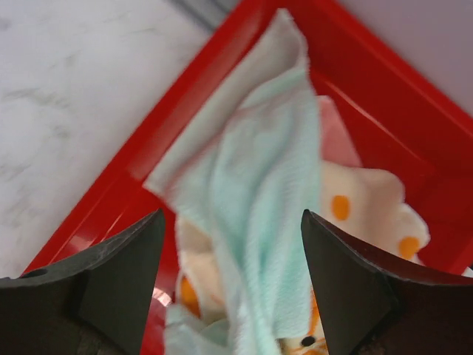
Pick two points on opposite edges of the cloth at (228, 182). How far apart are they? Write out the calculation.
True span ≈ 17.1 cm
Edges: (145, 182), (319, 182)
Span in pixels = 319 − 145 = 174 px
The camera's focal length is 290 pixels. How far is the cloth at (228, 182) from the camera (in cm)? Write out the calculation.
Distance from the camera = focal length × true span / span in pixels = 290 × 17.1 / 174 = 28.5 cm
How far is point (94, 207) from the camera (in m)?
0.23
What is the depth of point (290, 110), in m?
0.26
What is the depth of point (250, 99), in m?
0.28
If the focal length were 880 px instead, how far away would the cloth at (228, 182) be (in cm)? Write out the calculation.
Distance from the camera = focal length × true span / span in pixels = 880 × 17.1 / 174 = 86.5 cm
